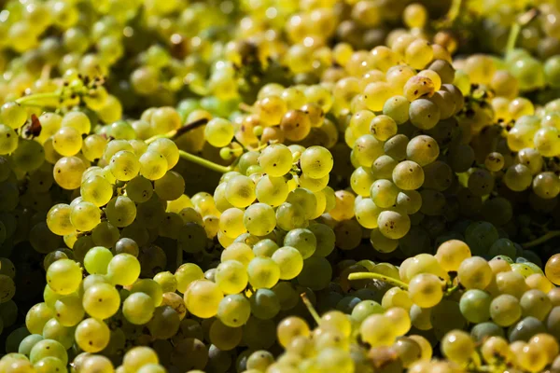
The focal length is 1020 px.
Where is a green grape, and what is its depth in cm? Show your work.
Position in the image: (203, 298)
Opposite edges: (202, 317), (204, 280)
Size in pixels = sqrt((204 - 202)**2 + (317 - 280)**2) = 37 px
Real size ~ 1.3 cm
Depth = focal length * real size / size in pixels = 1020 * 1.3 / 37 = 35.8 cm
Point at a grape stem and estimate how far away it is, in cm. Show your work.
Position in the image: (178, 131)
Opposite edges: (146, 143), (207, 120)
Size in pixels = sqrt((207 - 146)**2 + (143 - 120)**2) = 65 px
Real size ~ 2.9 cm
Depth = focal length * real size / size in pixels = 1020 * 2.9 / 65 = 45.5 cm
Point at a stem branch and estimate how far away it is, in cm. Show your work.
Position in the image: (378, 278)
Opposite edges: (350, 273), (407, 284)
Size in pixels = sqrt((407 - 350)**2 + (284 - 273)**2) = 58 px
Real size ~ 2.1 cm
Depth = focal length * real size / size in pixels = 1020 * 2.1 / 58 = 36.9 cm
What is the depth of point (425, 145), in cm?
40.5
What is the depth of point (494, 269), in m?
0.370
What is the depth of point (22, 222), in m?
0.429
